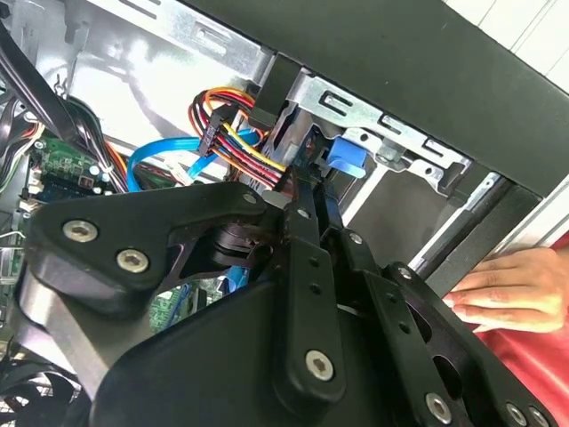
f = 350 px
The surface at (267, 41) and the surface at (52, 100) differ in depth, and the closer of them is the surface at (267, 41).
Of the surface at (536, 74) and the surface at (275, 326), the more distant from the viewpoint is the surface at (536, 74).
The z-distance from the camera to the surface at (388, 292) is 0.095m.
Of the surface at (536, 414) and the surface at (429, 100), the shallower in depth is the surface at (536, 414).
